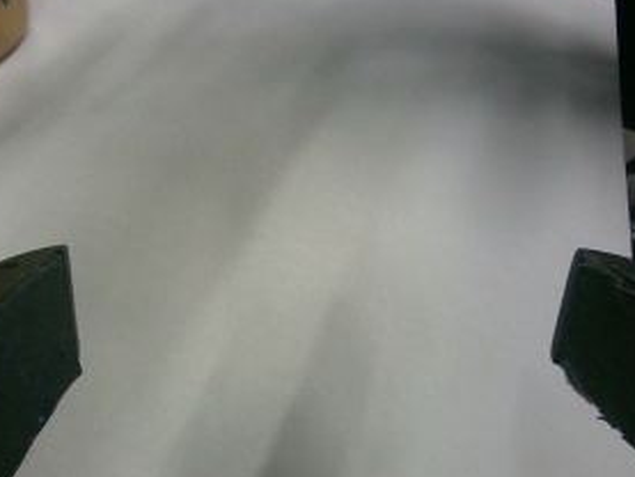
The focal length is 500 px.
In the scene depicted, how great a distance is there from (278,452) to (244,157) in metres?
0.12

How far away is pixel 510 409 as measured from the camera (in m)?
0.17

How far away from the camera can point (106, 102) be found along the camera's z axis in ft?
0.67

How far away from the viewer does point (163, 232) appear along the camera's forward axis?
0.575ft

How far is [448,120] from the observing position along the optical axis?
10.28 inches

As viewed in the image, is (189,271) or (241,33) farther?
(241,33)

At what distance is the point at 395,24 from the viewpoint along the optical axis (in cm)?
30.5

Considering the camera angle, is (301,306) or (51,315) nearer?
(51,315)

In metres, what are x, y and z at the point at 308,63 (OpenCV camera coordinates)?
(-0.006, -0.090, 0.259)

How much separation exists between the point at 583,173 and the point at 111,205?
228 mm

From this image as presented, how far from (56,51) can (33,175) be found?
2.95 inches

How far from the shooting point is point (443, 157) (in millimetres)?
243

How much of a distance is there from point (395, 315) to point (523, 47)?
23.1 centimetres

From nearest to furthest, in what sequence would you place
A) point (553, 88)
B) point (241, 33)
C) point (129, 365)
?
point (129, 365), point (241, 33), point (553, 88)

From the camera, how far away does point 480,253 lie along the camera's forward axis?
0.697ft

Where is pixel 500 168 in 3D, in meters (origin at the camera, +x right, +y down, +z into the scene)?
(0.087, -0.033, 0.249)

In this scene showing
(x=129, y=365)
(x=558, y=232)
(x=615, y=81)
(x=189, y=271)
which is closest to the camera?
(x=129, y=365)

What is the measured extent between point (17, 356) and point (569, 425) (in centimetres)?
17.4

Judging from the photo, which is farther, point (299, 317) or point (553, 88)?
point (553, 88)

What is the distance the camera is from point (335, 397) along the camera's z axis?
0.516 ft

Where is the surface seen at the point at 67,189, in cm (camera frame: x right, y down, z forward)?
(-9.2, -1.8, 17.4)

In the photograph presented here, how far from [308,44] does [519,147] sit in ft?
0.40

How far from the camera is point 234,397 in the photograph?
14.8cm
